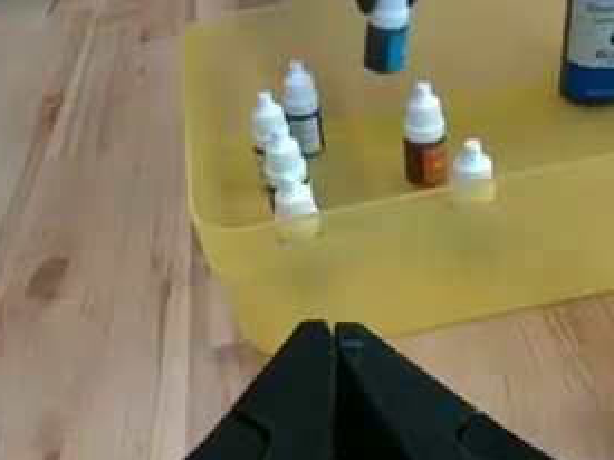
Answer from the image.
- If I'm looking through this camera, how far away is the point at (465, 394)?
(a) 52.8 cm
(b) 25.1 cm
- (b)
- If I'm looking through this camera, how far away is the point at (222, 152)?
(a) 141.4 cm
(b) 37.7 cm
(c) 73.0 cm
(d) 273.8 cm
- (b)
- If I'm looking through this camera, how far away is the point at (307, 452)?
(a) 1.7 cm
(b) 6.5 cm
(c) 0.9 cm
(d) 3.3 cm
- (b)
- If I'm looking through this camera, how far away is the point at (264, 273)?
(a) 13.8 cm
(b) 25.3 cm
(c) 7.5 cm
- (b)
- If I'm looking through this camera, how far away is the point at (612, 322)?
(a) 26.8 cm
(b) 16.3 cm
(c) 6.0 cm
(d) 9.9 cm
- (a)
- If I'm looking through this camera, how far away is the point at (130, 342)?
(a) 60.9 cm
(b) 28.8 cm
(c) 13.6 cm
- (b)
